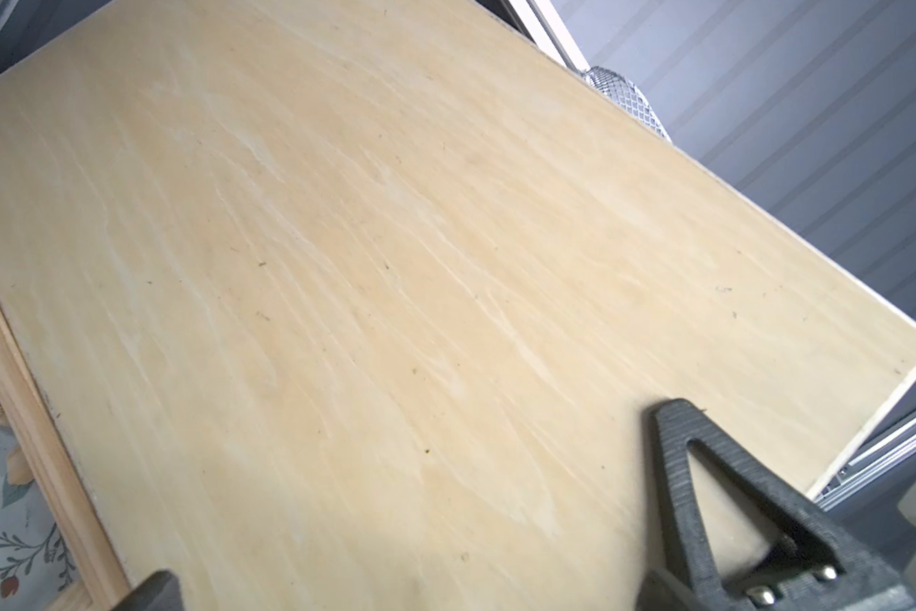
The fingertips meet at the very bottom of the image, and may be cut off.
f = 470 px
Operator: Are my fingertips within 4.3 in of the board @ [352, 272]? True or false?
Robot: False.
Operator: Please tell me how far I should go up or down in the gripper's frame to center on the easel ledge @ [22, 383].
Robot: 1.3 in down.
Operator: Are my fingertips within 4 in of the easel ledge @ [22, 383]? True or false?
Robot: False.
